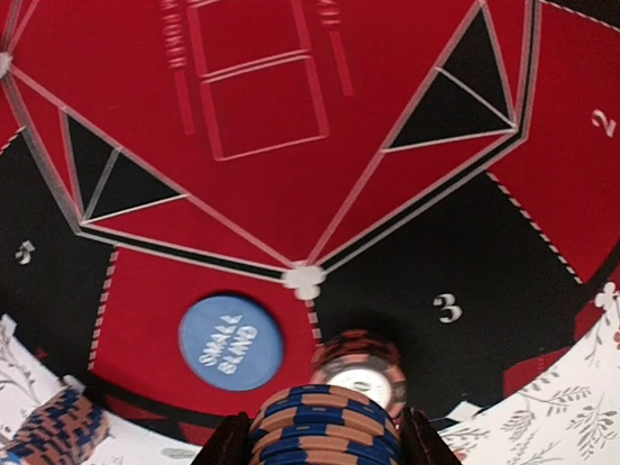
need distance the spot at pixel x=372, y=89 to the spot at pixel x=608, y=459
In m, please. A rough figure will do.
0.27
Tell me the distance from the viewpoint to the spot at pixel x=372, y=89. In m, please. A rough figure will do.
0.15
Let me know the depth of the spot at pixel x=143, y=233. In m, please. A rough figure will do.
0.16
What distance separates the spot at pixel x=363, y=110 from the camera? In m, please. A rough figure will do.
0.15
